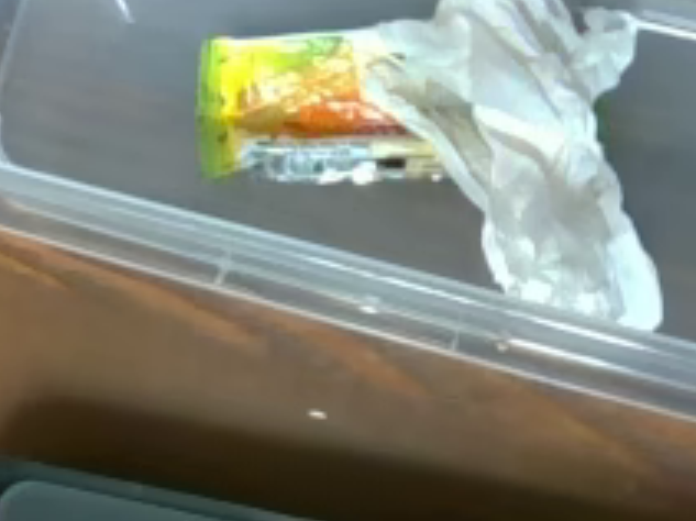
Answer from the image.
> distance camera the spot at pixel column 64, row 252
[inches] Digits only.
15.4
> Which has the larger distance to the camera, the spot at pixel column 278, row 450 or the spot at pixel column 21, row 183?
spot at pixel column 278, row 450
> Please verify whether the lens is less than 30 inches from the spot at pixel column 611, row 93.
Yes
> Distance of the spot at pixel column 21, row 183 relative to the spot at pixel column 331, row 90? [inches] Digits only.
4.2
